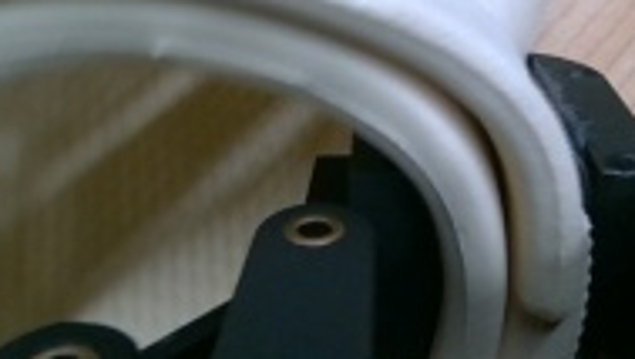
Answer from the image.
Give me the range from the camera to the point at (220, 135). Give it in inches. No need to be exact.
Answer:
6
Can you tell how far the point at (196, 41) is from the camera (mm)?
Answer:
71
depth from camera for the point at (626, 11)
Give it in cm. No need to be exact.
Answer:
17
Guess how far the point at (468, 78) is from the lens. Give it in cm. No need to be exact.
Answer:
7
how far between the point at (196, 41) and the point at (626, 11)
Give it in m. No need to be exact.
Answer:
0.14
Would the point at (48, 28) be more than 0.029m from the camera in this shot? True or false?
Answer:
true
